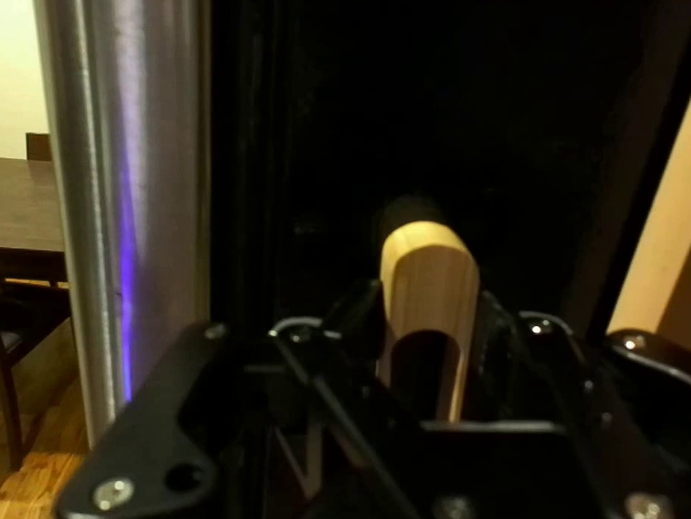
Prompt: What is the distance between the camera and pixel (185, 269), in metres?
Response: The depth of pixel (185, 269) is 0.170 metres.

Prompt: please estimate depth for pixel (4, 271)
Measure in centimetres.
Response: The camera is separated from pixel (4, 271) by 132.0 centimetres.

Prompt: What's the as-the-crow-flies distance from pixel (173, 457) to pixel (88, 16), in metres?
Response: From pixel (173, 457) to pixel (88, 16) it is 0.114 metres.

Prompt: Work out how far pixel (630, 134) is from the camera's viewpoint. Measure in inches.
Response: Pixel (630, 134) appears at a camera distance of 7.0 inches.

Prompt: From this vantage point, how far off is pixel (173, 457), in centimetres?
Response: Along the camera's viewing axis, pixel (173, 457) is 8.6 centimetres out.

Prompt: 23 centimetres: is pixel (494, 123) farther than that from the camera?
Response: No

